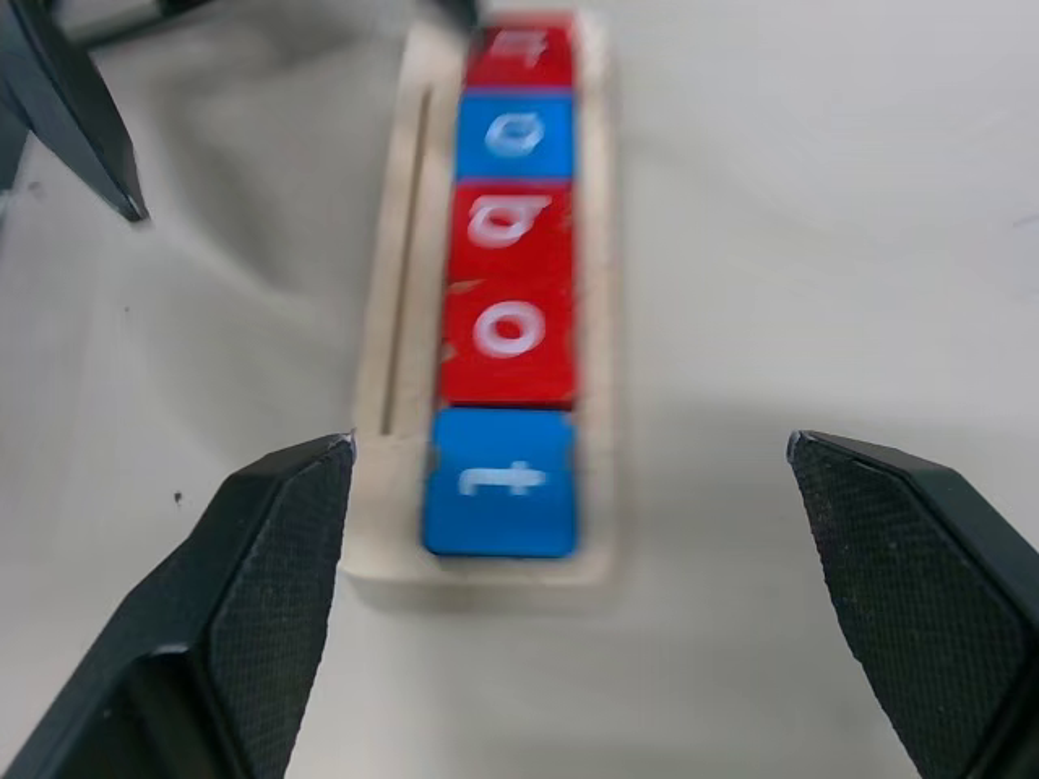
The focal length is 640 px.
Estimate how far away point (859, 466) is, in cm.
8.3
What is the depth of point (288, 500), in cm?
7.4
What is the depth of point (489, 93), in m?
0.202
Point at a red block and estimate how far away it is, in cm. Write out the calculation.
Position in the image: (507, 356)
Edge pixels: (444, 344), (572, 344)
Span in the image = 572 − 444 = 128 px
True span ≈ 3.4 cm
Distance = focal length × true span ÷ span in the image = 640 × 3.4 ÷ 128 = 17.0 cm
